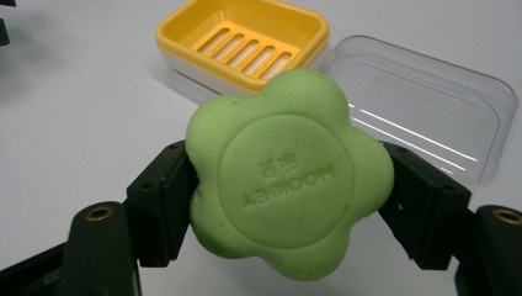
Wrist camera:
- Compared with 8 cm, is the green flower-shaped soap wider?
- no
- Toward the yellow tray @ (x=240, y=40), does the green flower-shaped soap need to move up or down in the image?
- up
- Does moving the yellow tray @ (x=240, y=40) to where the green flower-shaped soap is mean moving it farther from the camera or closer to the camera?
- closer
